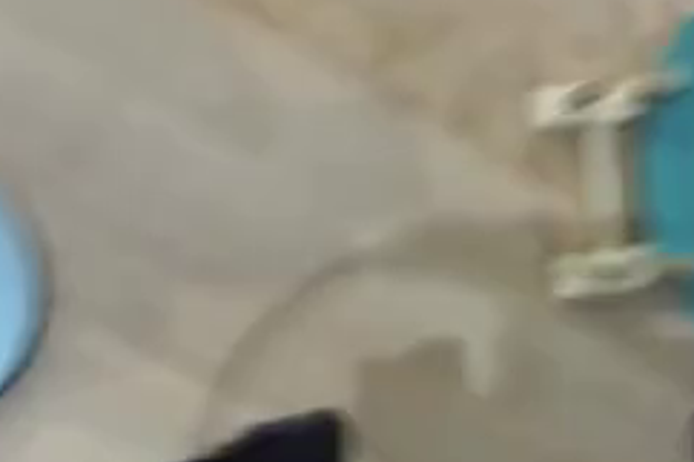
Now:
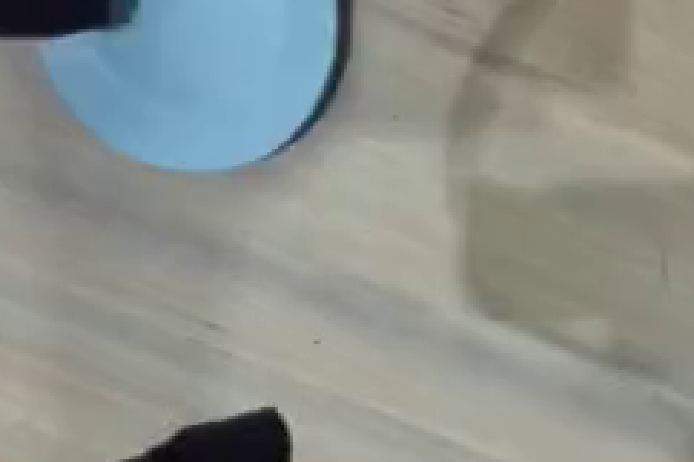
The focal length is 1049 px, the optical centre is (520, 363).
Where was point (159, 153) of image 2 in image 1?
out of view
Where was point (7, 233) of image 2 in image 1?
out of view
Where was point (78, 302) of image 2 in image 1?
out of view
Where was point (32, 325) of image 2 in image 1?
out of view
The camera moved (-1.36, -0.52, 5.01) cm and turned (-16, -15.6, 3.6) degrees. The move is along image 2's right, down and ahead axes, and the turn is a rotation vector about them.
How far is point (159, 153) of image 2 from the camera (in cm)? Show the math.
Same point in image 1: out of view, so can't triangulate
Estimated depth: about 39.2 cm
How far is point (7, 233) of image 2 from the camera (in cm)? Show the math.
Same point in image 1: out of view, so can't triangulate
Estimated depth: about 41.8 cm
